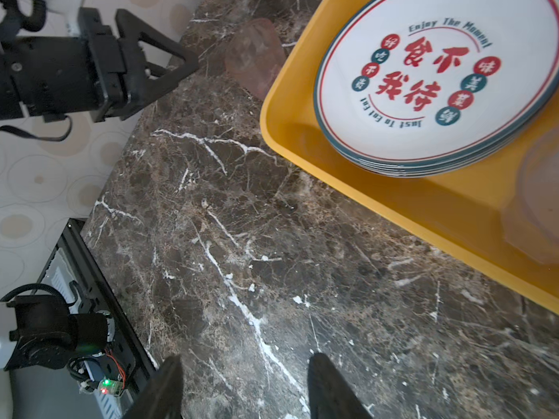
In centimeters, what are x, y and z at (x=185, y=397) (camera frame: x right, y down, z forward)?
(-12.8, 23.9, 34.4)

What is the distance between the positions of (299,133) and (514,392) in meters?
0.301

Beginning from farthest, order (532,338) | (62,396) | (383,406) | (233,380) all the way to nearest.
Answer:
(62,396)
(233,380)
(383,406)
(532,338)

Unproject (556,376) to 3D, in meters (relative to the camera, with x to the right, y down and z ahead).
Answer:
(0.200, 0.115, 0.221)

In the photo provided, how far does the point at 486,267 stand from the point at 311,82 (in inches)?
10.13

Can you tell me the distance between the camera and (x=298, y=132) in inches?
13.93

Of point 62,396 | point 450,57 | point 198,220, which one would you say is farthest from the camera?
point 62,396

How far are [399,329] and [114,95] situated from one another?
1.043 feet

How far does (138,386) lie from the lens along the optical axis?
380mm

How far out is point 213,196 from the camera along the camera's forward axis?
0.409m

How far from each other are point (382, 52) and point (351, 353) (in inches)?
11.88

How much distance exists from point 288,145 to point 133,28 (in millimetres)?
192

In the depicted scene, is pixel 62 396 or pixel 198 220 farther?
pixel 62 396

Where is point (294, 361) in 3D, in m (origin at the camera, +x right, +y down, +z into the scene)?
(0.015, 0.158, 0.298)

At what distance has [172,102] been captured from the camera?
518 millimetres

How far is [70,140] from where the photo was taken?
0.530 meters

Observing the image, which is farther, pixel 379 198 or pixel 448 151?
pixel 379 198

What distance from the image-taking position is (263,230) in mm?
357

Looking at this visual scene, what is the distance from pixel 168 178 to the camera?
0.468 m

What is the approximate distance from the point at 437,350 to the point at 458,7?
30.3cm

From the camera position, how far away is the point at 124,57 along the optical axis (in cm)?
20.9

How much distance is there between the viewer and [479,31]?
27.5cm

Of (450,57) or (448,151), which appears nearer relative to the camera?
(448,151)
